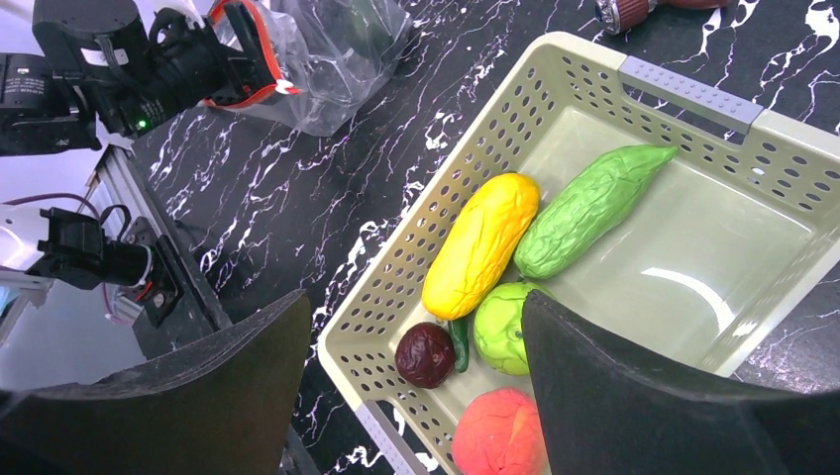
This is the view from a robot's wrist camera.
From the camera's view, compared with the green round fruit at [497, 327], is the basket at [695, 276] right or left?
Options: left | right
right
Considering only the image's vertical axis, to reach the dark cucumber at [456, 326], which way does the green cucumber at [596, 202] need to move?
Options: down | up
down
Is the green cucumber at [596, 202] less than 3.1 centimetres wide?
Options: No | Yes
No
